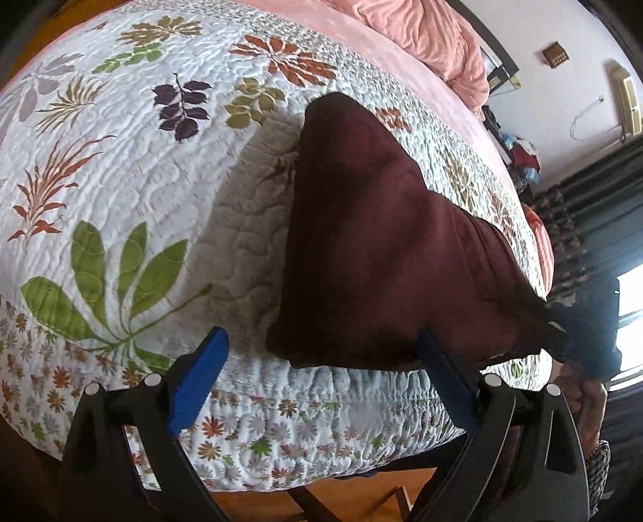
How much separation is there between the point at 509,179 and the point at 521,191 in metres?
1.579

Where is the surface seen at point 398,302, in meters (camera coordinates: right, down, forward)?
(0.039, 0.021, 0.124)

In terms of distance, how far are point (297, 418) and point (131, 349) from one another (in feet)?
0.369

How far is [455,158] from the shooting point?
1.449 feet

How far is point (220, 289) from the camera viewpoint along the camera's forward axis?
0.146 metres

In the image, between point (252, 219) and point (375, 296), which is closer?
point (375, 296)

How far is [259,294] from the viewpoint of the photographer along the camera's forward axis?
0.520 ft

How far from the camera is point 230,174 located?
171 mm

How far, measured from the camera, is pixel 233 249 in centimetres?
15.8

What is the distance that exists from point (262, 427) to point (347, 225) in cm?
13.1

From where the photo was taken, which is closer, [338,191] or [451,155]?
[338,191]

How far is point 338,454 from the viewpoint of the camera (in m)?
0.140

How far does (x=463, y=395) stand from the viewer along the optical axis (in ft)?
0.224

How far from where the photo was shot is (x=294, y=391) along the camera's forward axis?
14.7 cm

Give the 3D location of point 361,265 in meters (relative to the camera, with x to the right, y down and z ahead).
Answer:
(0.019, 0.001, 0.123)

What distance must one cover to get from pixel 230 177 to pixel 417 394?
0.814ft

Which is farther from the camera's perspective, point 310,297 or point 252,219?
point 252,219

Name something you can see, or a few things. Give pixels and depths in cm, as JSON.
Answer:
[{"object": "maroon pants", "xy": [385, 248], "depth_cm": 13.1}]
